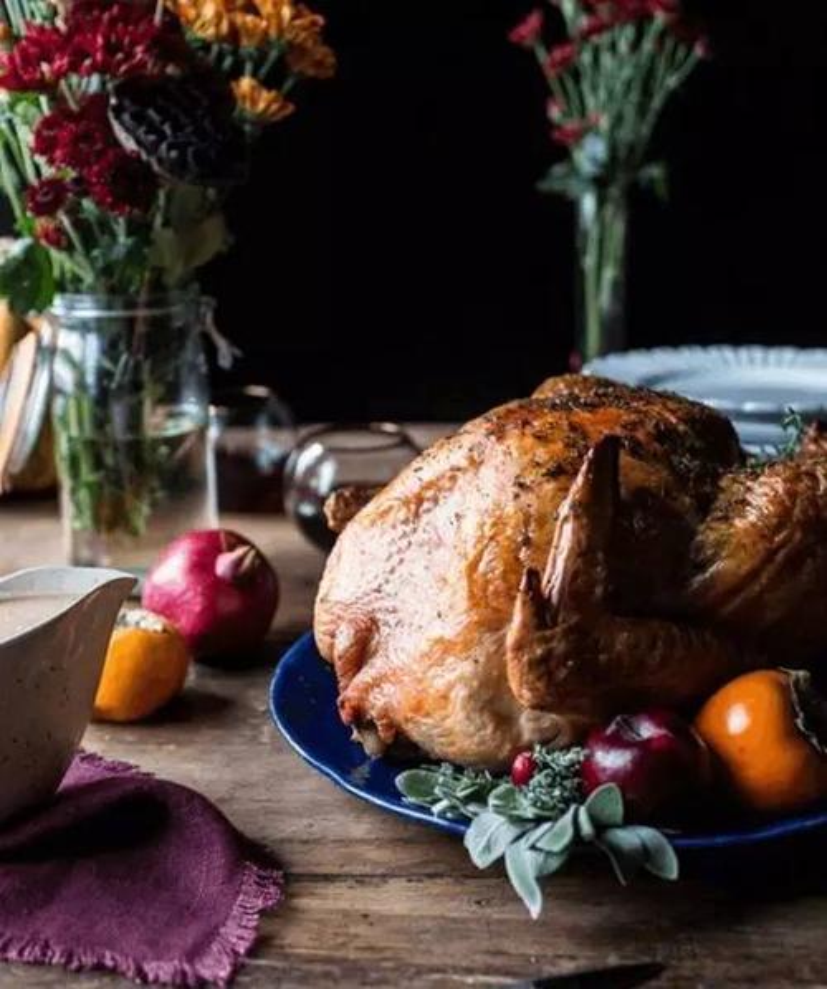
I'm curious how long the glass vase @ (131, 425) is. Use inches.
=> 7 in or so.
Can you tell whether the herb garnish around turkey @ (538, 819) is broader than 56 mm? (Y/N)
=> Y
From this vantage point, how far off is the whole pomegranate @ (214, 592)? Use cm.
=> It's about 167 cm away.
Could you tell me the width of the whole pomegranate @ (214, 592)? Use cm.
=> My estimate is 9 cm.
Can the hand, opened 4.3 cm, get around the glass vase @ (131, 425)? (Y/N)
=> N
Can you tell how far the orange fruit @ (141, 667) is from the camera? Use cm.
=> Roughly 157 cm.
